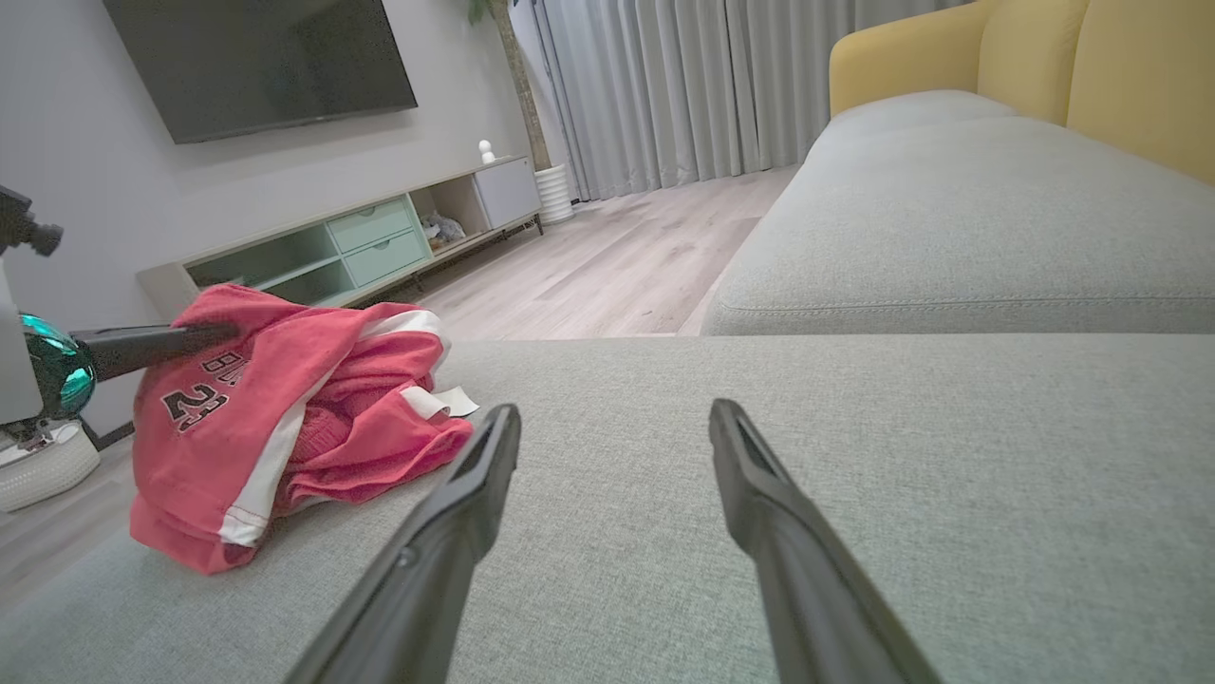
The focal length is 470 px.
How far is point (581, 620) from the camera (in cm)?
17.5
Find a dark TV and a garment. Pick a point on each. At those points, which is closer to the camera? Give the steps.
Dark TV: pixel (254, 65), depth ≈ 185.7 cm
Garment: pixel (280, 426), depth ≈ 26.6 cm
Comparison: 26.6 < 185.7
Closer to the camera: garment
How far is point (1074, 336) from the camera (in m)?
0.271
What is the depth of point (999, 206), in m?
0.499
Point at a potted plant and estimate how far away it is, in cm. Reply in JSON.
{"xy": [551, 174], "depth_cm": 321.4}
